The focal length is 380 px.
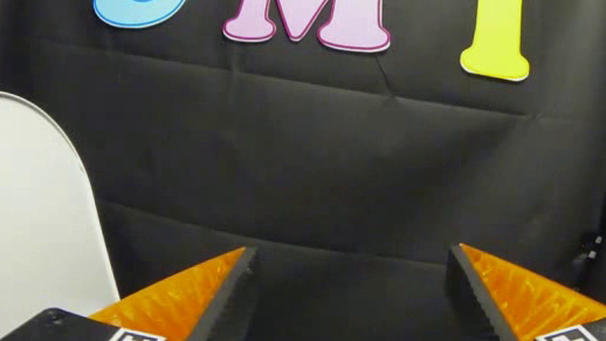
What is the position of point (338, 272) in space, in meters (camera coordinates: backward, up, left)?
(-0.750, -0.238, -0.065)

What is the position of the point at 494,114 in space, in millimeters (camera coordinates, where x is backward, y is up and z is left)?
(-799, 137, -440)

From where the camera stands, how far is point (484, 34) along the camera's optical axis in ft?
2.595

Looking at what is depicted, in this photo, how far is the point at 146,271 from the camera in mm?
780

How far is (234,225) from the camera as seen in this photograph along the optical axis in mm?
766

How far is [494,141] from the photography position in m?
0.797

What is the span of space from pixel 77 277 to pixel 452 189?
0.758 meters

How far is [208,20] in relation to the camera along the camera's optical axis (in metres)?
0.771

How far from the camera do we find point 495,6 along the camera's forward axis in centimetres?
78.3

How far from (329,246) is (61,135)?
550 millimetres

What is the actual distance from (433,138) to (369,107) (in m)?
0.160

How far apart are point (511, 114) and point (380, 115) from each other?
1.093 feet

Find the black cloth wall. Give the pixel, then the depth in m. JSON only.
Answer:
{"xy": [350, 166], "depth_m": 0.770}

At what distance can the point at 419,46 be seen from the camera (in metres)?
0.785

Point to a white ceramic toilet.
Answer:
(9, 217)

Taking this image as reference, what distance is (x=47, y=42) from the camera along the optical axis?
832mm
